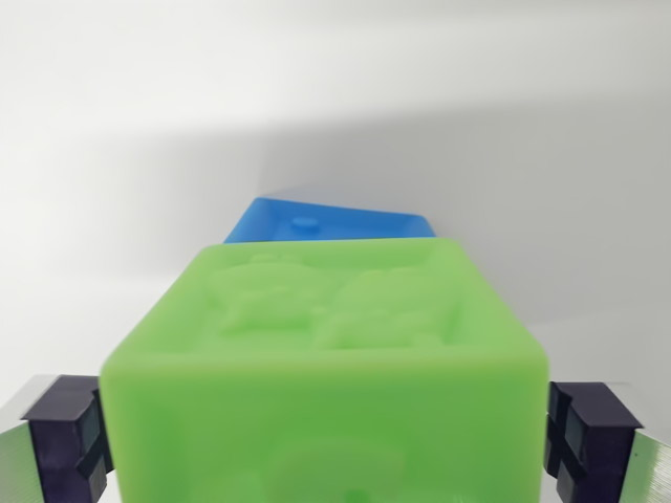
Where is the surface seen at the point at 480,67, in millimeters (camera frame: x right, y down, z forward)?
(39, -53, 153)

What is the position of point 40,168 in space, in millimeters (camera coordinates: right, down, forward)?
(-91, -26, 161)

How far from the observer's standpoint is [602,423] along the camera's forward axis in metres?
0.090

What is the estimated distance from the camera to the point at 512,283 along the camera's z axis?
172 millimetres

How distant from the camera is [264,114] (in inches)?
6.17

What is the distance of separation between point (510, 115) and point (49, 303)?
0.156 meters

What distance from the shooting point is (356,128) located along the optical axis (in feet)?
0.518

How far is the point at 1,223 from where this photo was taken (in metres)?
0.165

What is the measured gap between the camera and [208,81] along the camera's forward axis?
15.4cm

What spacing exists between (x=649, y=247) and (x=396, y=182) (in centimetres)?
8.3

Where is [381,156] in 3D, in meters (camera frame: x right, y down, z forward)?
(0.011, -0.029, 0.160)

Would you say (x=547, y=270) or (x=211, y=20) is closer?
(x=211, y=20)

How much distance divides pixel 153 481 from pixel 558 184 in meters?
0.139

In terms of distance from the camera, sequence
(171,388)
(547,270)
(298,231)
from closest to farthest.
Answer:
(171,388) → (298,231) → (547,270)

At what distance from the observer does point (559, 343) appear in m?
0.178

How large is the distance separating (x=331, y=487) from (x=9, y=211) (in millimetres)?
143

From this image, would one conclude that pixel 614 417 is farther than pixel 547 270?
No

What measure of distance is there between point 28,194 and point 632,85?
0.598 ft

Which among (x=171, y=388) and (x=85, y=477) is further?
(x=85, y=477)

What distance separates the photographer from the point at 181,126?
0.157 meters

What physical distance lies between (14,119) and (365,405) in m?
0.145

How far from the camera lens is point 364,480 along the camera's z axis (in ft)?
0.240

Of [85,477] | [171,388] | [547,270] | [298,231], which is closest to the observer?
[171,388]
